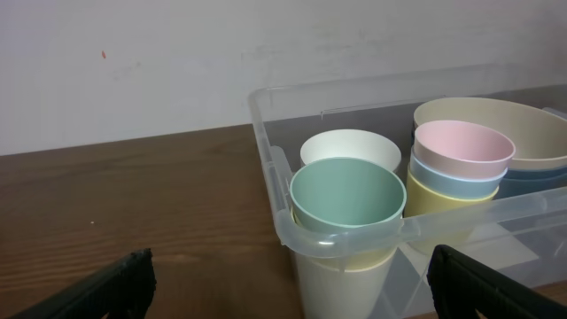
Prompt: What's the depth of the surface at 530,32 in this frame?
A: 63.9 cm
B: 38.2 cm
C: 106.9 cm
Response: A

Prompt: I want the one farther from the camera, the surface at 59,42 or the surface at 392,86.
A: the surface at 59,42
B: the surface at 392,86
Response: A

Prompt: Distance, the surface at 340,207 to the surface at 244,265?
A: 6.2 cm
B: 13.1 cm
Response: B

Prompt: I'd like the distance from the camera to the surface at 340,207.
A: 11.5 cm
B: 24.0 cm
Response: B

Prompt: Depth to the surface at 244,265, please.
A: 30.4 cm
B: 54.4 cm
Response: A

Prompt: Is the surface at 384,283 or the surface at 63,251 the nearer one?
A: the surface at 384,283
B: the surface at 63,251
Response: A

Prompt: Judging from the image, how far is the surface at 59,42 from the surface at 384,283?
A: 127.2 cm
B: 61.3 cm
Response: B

